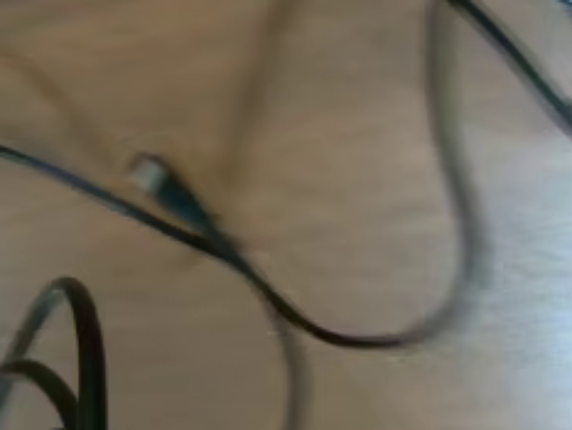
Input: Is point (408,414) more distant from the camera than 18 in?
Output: No.
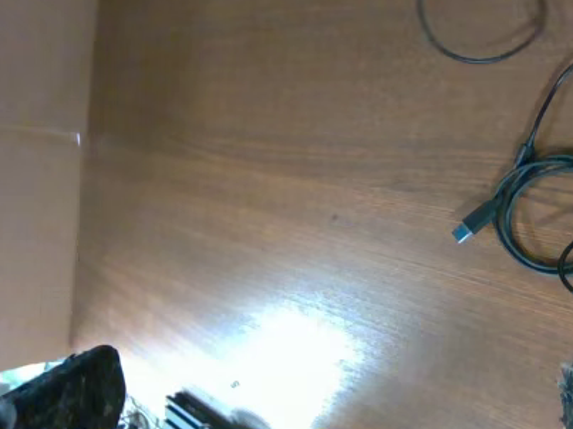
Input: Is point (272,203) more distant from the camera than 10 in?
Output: Yes.
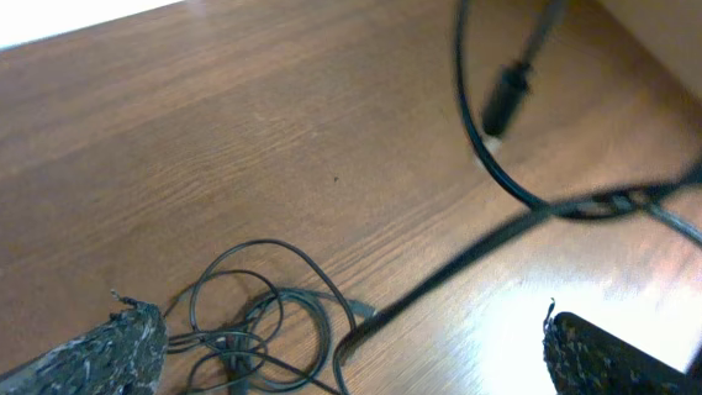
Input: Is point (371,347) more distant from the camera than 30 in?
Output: No.
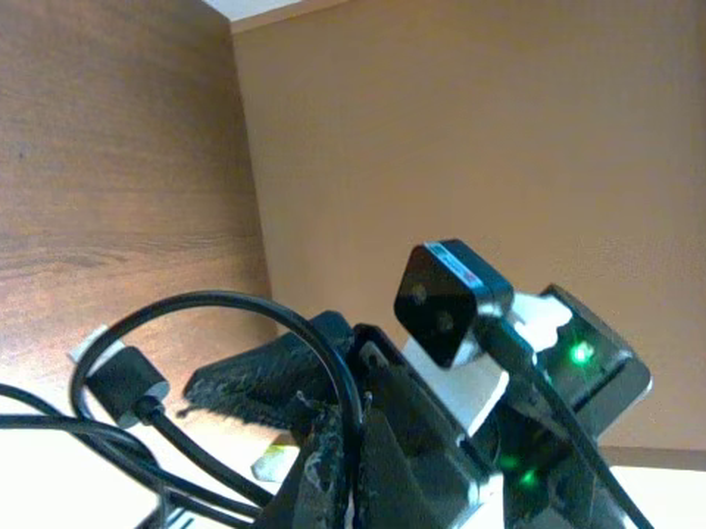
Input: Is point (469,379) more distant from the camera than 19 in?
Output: No.
